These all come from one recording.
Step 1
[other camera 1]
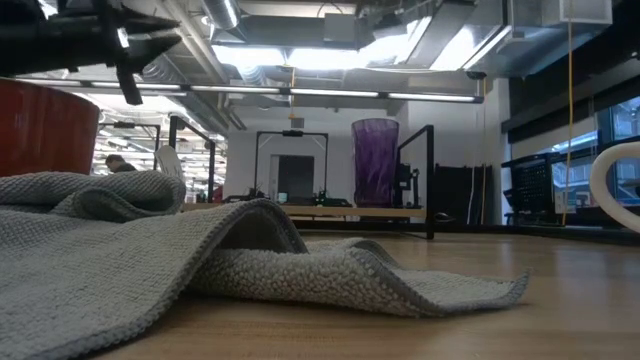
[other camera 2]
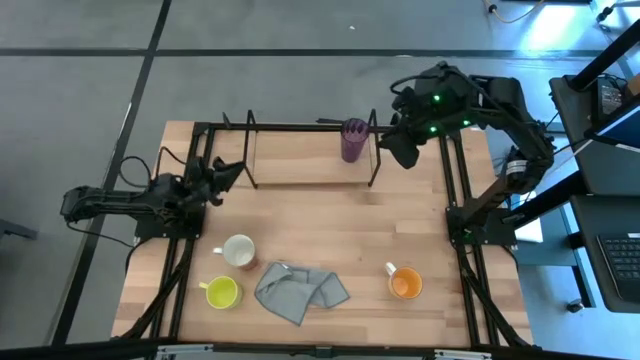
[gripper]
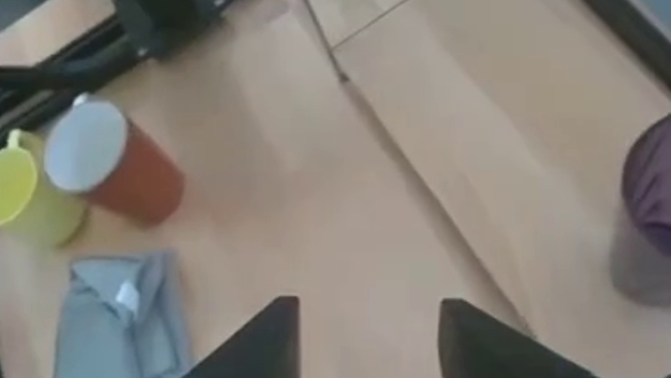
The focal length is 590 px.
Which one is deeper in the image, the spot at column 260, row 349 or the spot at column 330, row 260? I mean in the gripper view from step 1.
The spot at column 330, row 260 lies farther out.
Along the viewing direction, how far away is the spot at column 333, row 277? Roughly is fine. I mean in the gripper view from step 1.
The spot at column 333, row 277 sits about 0.55 m away.
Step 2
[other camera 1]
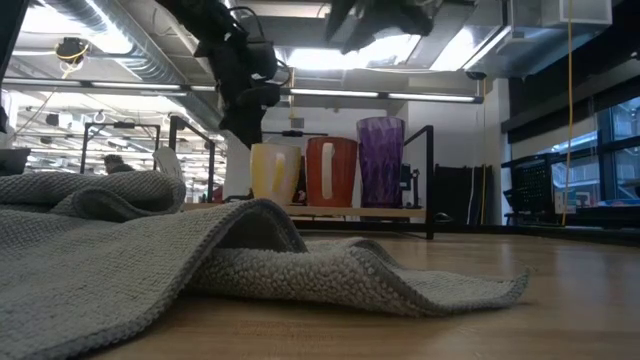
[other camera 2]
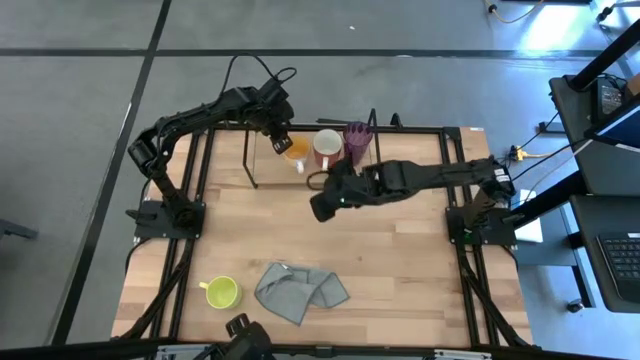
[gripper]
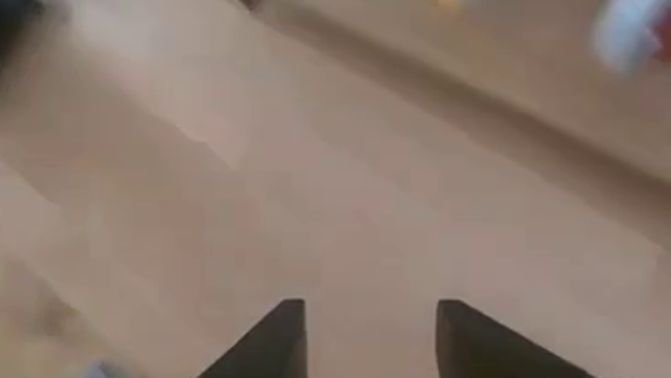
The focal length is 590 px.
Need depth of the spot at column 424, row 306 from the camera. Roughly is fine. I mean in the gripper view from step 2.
Roughly 0.33 m.
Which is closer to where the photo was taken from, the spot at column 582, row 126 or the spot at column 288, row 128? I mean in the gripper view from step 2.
the spot at column 582, row 126
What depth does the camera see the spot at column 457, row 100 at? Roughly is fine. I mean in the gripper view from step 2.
Roughly 0.36 m.
